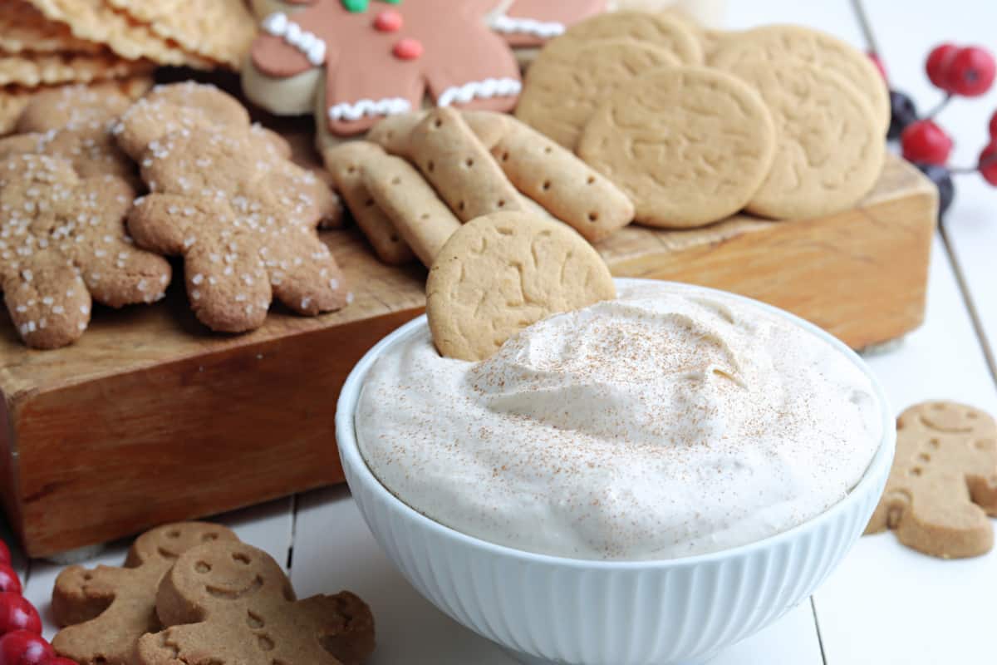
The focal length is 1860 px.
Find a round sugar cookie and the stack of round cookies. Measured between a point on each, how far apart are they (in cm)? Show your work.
Round sugar cookie: at (682, 145), depth ≈ 53.1 cm
Stack of round cookies: at (713, 116), depth ≈ 53.2 cm
Gap in the image plane ≈ 1.2 cm
Depth gap = 53.2 - 53.1 = 0.1 cm
Total distance = sqrt(gap in the image plane^2 + depth gap^2) = sqrt(1.2^2 + 0.1^2) = 1.2 cm
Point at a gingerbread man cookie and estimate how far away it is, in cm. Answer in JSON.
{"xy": [233, 218], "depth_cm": 49.4}
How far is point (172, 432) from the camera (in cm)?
47.8
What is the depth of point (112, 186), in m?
0.499
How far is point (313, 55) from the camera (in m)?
0.560
